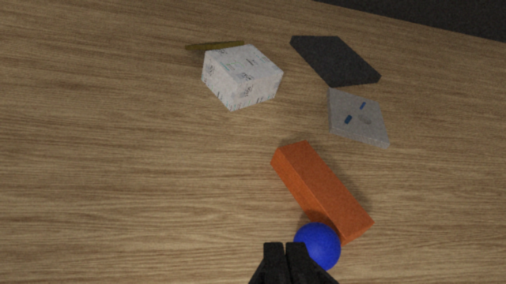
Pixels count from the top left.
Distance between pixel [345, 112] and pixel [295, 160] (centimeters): 16.8 cm
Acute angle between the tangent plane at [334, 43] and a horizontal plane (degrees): 0 deg
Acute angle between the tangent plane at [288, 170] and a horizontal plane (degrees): 89 deg
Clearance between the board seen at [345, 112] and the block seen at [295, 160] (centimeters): 7.7 cm
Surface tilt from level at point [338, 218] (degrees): 0 deg
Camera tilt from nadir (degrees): 46 deg
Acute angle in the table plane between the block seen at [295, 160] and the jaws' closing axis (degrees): 59 deg
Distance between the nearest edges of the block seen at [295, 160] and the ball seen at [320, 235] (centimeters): 0.5 cm
